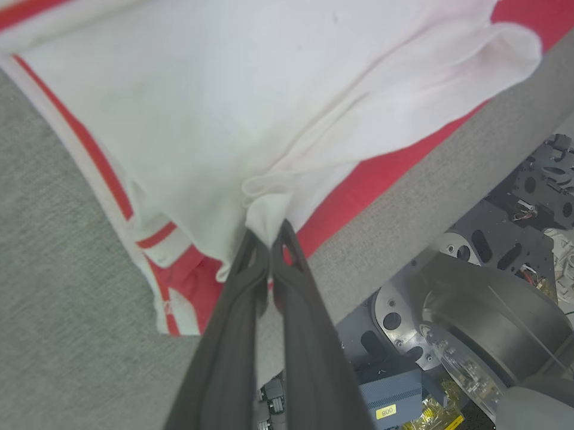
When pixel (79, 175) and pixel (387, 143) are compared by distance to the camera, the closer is pixel (79, 175).
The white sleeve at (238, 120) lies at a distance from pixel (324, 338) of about 0.07m.
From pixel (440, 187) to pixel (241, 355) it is 0.13m.
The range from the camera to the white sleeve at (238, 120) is 0.10m.
